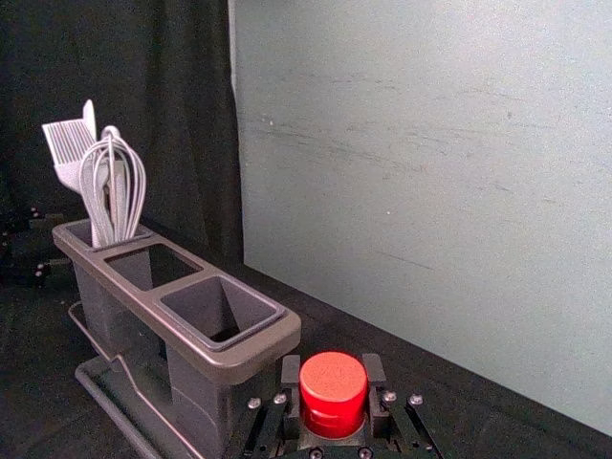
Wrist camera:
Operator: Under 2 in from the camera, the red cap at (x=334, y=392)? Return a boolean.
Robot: False
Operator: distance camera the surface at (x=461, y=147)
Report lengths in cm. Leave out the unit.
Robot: 65.5
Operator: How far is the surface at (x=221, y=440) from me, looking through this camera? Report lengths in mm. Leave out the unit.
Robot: 215
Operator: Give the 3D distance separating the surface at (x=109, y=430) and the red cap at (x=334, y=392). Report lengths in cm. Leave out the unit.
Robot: 29.1
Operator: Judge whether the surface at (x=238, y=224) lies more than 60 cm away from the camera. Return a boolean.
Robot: True
